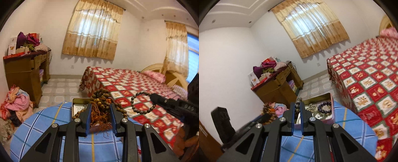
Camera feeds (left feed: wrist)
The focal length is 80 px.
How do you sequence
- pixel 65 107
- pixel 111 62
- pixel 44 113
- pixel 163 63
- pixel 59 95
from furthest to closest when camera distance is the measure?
pixel 111 62
pixel 163 63
pixel 59 95
pixel 65 107
pixel 44 113

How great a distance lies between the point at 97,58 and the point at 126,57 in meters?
1.019

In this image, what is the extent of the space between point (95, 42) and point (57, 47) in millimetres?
985

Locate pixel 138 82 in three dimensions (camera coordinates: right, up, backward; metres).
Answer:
(0.544, 0.056, -1.009)

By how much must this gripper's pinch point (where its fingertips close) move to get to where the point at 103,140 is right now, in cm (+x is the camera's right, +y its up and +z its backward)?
(1.1, -15.9, -9.0)

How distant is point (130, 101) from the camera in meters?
0.504

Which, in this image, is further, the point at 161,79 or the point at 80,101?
the point at 161,79

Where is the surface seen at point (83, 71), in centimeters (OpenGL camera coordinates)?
(-47.6, 42.6, -213.8)

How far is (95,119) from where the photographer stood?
12.4 cm

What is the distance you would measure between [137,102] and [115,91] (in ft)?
0.654

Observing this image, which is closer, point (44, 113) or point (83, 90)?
point (44, 113)

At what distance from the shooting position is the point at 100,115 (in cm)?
12.9

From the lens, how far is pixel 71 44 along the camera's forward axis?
1.604 meters

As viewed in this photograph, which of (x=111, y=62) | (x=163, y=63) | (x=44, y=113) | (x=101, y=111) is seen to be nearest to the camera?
(x=101, y=111)

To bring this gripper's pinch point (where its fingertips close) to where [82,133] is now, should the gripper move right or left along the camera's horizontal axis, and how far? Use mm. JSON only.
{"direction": "left", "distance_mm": 17}

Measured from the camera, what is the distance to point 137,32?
2077 millimetres

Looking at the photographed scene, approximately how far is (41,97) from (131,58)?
2.867 meters

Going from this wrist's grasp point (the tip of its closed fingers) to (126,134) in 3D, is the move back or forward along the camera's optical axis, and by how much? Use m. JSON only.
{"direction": "back", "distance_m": 0.073}

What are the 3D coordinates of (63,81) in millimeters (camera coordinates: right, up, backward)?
(-961, 114, -1806)

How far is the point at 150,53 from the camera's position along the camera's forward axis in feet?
6.396

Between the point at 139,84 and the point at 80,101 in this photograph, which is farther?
the point at 139,84

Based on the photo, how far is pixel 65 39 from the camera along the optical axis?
4.847 ft

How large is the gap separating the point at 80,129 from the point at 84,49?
2016 mm

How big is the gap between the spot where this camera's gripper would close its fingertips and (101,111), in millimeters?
10

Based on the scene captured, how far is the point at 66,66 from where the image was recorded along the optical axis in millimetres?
1878

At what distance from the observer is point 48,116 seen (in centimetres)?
24.3

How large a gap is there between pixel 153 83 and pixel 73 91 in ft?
5.310
